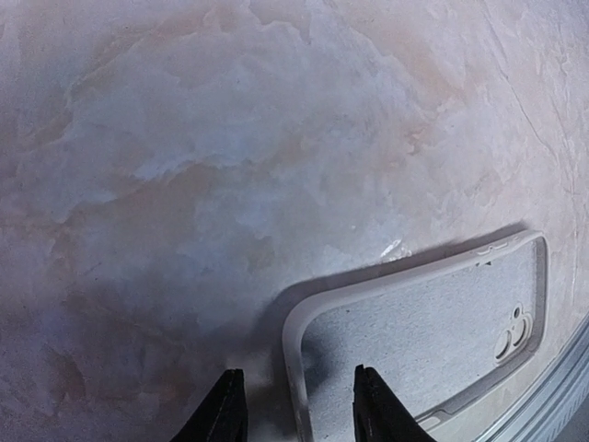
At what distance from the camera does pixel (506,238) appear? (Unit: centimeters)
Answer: 14.0cm
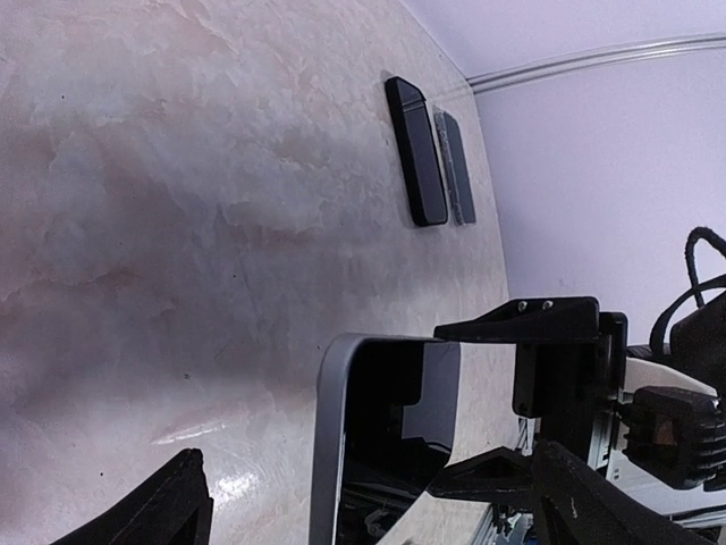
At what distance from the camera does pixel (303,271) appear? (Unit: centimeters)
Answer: 22.5cm
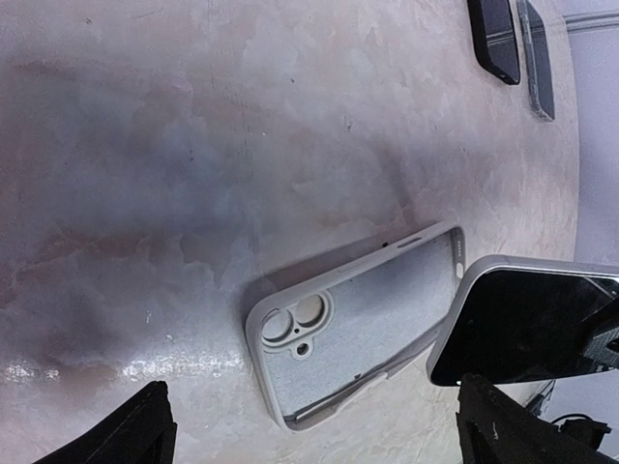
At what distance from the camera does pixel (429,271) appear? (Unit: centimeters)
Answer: 20.9cm
